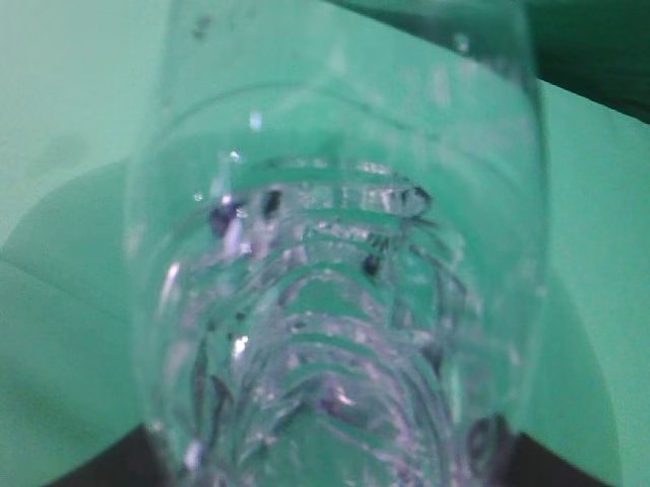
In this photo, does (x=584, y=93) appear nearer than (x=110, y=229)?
No

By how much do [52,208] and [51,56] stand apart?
143 millimetres

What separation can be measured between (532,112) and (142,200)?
0.312 m

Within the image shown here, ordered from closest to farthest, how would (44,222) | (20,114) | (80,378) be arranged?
(80,378), (44,222), (20,114)

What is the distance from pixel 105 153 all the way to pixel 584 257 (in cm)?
32.9

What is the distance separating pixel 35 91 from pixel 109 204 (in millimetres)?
116

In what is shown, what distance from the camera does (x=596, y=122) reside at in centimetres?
42.1

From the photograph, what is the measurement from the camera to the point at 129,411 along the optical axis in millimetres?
248

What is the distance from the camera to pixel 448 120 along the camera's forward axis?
0.393 meters

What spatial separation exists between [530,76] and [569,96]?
3.7cm

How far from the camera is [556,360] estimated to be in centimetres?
29.5

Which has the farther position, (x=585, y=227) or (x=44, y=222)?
(x=585, y=227)

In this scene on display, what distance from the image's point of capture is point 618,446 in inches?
10.67

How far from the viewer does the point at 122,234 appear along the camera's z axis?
0.992 ft

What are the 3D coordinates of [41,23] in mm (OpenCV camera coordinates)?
(-225, -159, 395)

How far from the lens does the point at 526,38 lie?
445 millimetres

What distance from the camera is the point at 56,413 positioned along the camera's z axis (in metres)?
0.243

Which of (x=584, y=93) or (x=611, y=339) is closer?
(x=611, y=339)

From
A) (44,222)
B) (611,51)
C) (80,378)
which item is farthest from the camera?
(611,51)

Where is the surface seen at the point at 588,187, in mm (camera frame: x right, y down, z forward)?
(196, -29, 377)

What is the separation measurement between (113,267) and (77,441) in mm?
94

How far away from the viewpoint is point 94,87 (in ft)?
1.200

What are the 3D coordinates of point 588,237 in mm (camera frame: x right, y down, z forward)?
(182, 8, 350)
